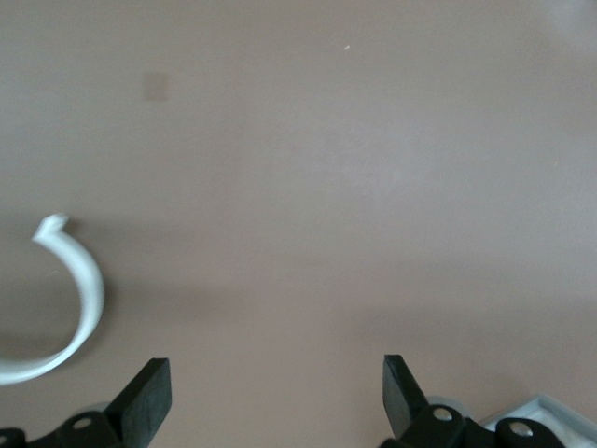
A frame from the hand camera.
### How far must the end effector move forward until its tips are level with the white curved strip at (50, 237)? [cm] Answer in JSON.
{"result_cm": 19.5}

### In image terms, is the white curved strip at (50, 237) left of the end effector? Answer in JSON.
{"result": true}

